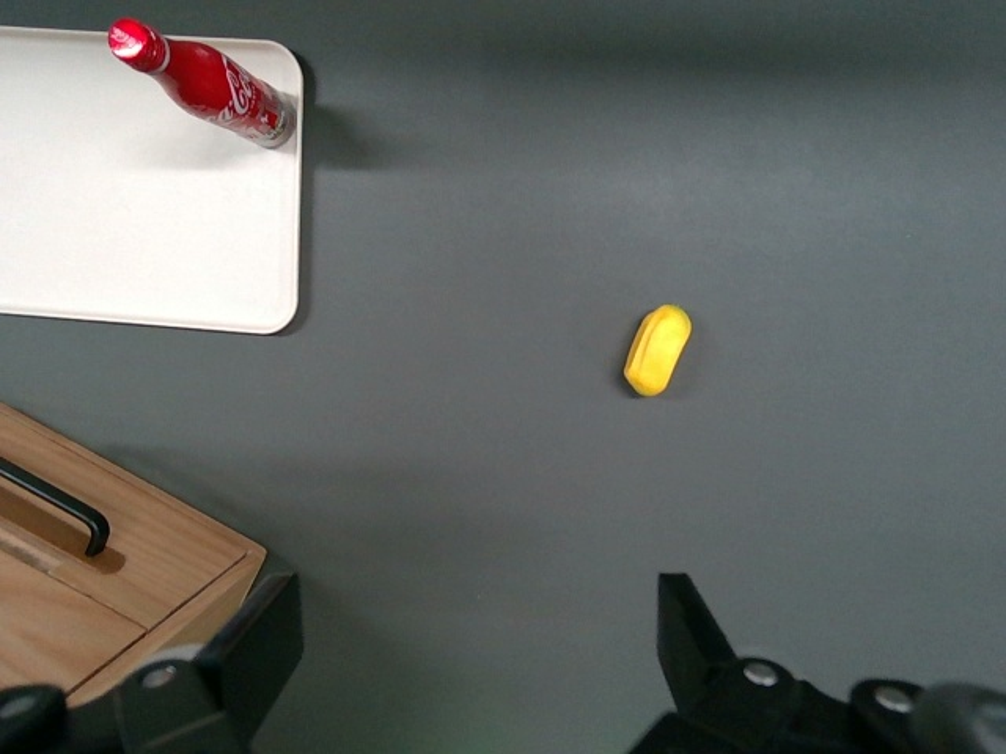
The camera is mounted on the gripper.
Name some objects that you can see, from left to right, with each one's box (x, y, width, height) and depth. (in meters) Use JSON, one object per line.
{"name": "white tray", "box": [0, 27, 303, 306], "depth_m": 0.581}
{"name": "wooden drawer box", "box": [0, 404, 266, 300], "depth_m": 0.523}
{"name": "red soda bottle", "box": [108, 19, 188, 129], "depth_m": 0.428}
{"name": "yellow toy", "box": [624, 305, 68, 92], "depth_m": 0.526}

